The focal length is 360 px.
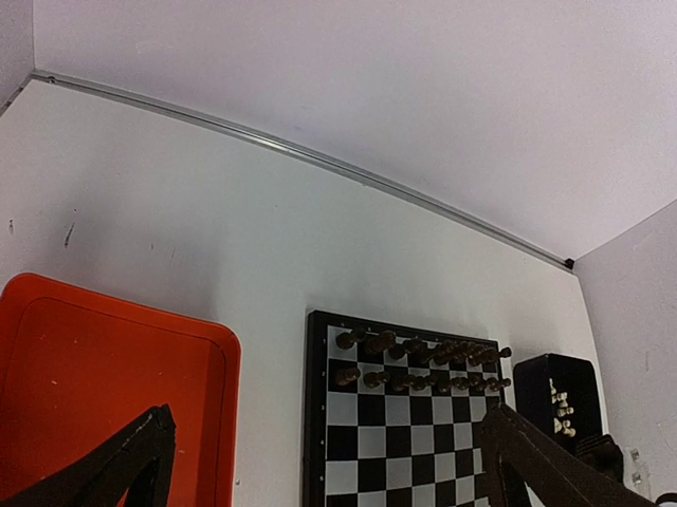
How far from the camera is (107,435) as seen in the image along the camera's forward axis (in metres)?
0.21

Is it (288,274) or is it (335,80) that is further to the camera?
(335,80)

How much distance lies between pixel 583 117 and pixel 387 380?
453 millimetres

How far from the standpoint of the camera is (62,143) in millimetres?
302

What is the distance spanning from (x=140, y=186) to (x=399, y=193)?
1.190 feet

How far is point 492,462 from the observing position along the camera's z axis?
0.277 ft

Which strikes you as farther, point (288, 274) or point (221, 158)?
point (221, 158)

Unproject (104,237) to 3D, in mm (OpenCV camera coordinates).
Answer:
(-206, -8, 287)

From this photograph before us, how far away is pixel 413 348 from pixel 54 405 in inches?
13.07

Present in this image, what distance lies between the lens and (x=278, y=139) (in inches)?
18.38

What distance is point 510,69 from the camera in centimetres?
36.3

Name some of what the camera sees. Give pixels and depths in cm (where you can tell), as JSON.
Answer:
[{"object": "blue tray", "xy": [555, 386]}, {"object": "board", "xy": [386, 438], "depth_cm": 30.7}, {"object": "orange tray", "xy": [106, 380], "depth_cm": 23.3}]

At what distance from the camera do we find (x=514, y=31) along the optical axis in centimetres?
31.8

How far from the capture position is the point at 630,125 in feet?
1.32

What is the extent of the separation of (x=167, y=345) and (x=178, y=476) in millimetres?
110

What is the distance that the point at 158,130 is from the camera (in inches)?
14.51

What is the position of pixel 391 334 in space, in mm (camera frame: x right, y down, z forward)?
(60, 83, 326)

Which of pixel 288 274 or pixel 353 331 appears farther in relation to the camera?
pixel 288 274
